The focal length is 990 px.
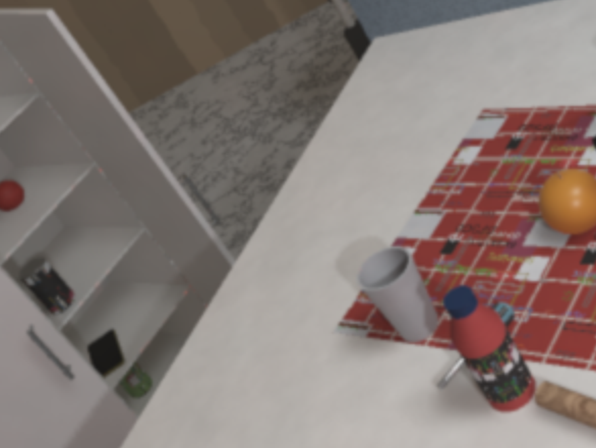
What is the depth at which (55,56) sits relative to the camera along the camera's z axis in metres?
1.986

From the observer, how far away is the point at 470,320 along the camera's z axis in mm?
899

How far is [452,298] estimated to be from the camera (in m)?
0.905

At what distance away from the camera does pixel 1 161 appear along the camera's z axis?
2508 millimetres

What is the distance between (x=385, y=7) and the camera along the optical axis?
167.0 centimetres

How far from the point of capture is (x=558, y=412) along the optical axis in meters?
0.907

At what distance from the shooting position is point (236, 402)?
1177 mm

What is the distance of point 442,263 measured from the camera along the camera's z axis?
1173 millimetres
